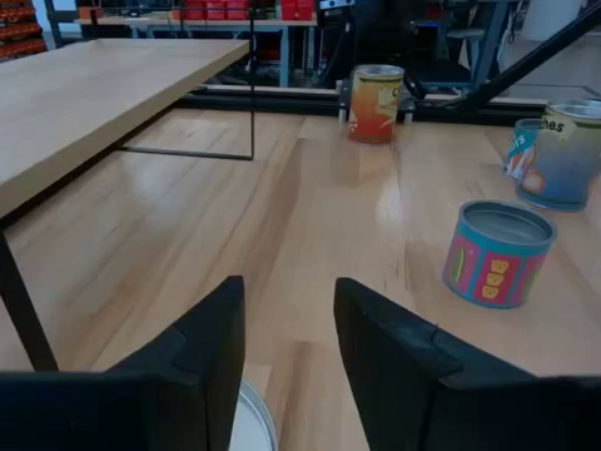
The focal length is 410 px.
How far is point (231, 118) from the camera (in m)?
0.703
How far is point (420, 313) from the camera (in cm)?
29.8
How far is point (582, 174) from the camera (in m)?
0.402
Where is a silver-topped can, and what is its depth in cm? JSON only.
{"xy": [585, 124], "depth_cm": 37.8}
